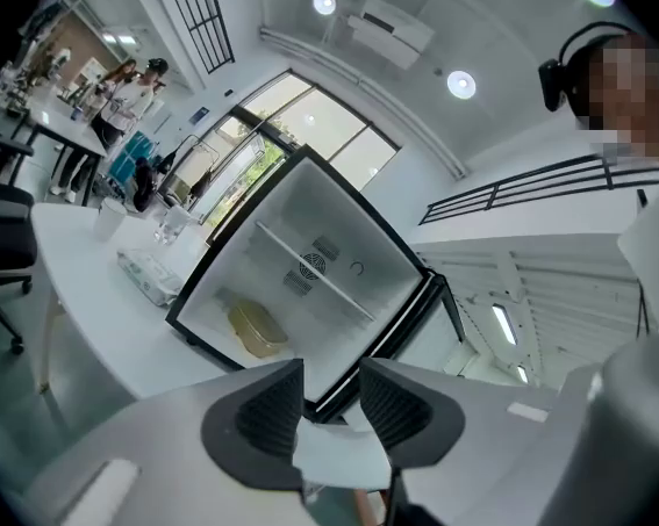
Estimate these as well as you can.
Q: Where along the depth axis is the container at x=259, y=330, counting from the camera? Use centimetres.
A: Around 37.1 centimetres.
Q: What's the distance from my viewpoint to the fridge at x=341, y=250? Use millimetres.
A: I'd say 549 millimetres.
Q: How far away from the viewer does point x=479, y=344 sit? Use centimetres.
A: It's about 335.4 centimetres away.
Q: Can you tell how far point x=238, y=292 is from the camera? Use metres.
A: I'd say 0.480 metres.
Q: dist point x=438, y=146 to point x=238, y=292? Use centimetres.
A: Looks like 435.2 centimetres.
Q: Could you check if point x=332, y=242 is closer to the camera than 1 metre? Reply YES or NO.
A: YES
